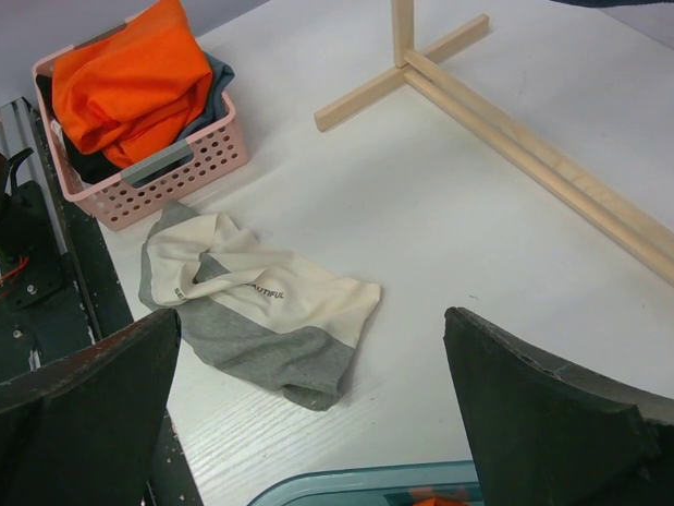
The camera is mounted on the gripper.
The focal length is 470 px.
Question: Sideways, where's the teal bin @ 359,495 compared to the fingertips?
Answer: right by 3.3 centimetres

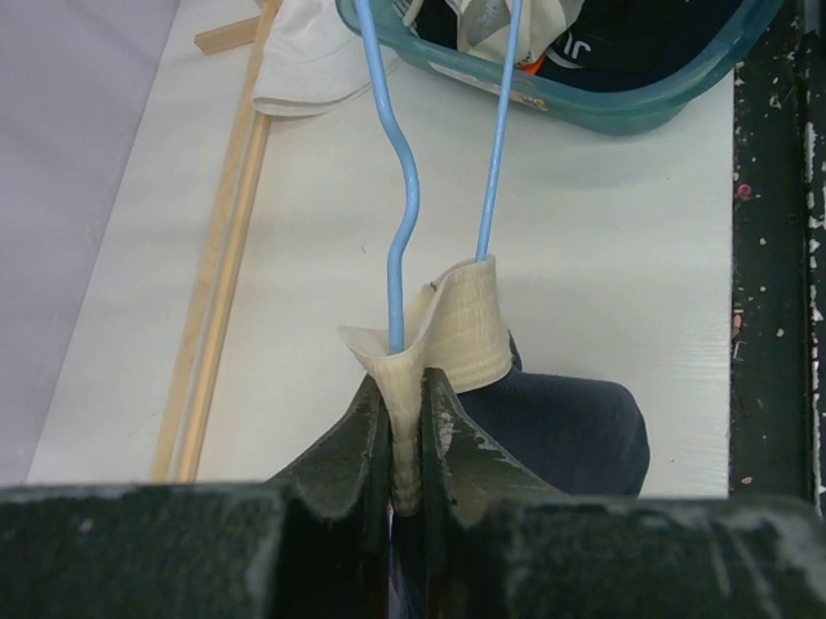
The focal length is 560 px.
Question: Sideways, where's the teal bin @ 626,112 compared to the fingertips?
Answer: right by 14.6 centimetres

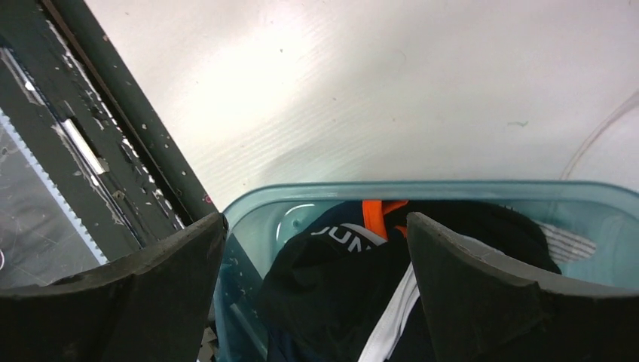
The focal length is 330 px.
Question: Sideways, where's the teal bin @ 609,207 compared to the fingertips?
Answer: right by 20.7 centimetres

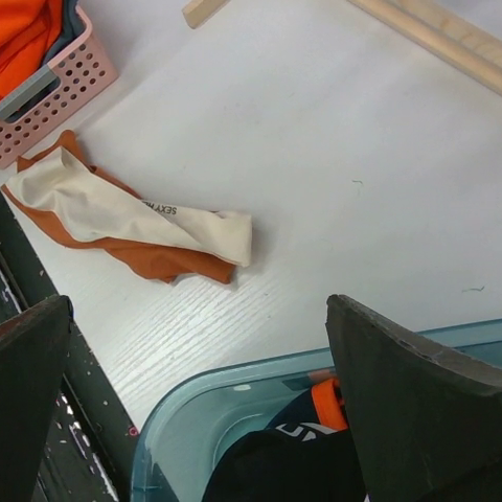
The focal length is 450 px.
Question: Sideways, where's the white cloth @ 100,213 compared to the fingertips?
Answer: left by 10.1 centimetres

